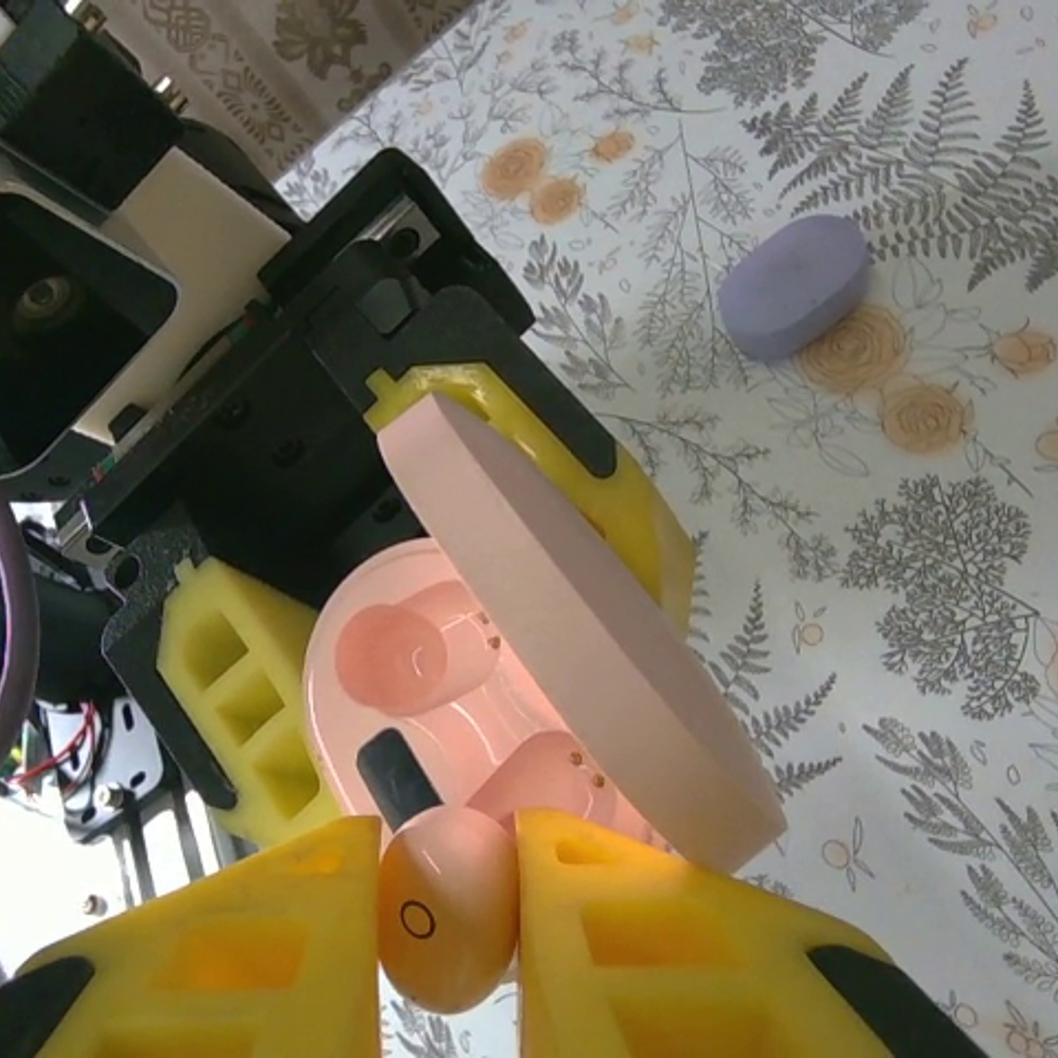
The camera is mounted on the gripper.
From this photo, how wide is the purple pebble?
Around 6.0 centimetres across.
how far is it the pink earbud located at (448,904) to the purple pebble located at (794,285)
It comes to 31.0 centimetres.
